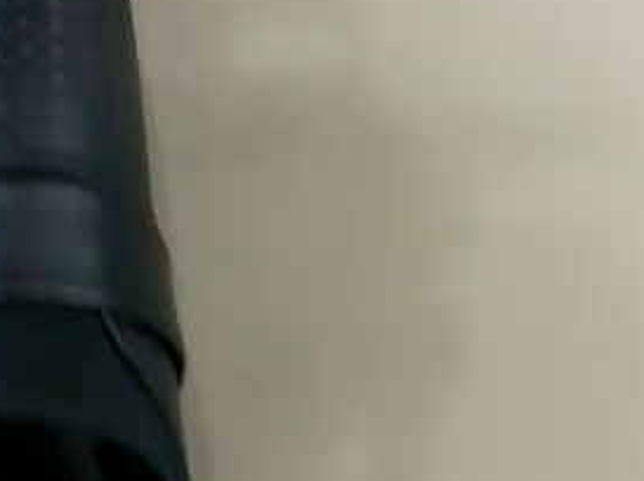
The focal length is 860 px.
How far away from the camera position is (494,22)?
0.238 m

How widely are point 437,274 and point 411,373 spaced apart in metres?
0.031

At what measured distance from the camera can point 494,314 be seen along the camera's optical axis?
259 mm

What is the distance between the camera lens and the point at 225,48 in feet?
0.724

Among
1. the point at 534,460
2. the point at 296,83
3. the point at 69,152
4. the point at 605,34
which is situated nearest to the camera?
the point at 69,152

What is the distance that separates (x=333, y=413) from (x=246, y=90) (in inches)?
3.86

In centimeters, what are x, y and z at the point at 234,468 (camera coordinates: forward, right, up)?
(24.8, -2.5, -6.8)

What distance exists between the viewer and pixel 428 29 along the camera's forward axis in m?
0.234

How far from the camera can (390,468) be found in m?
0.261

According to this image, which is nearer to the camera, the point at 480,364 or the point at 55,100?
the point at 55,100

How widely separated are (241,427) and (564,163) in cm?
12.5

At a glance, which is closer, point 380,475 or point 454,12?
point 454,12

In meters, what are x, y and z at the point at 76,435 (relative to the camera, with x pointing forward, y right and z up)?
(0.135, -0.040, -0.032)

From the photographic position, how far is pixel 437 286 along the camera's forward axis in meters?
0.251

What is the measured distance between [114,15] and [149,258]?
5.2 cm

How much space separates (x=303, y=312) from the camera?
24.3 centimetres

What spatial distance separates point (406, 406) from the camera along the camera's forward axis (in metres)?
0.258

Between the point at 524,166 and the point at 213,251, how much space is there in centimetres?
9.5

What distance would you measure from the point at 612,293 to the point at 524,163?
0.179 ft

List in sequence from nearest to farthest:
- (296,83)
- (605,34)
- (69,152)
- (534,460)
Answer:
(69,152) < (296,83) < (605,34) < (534,460)

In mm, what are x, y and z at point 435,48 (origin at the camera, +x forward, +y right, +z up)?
(236, 32, 54)

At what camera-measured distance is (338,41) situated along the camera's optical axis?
0.228 meters

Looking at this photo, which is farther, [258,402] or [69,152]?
[258,402]
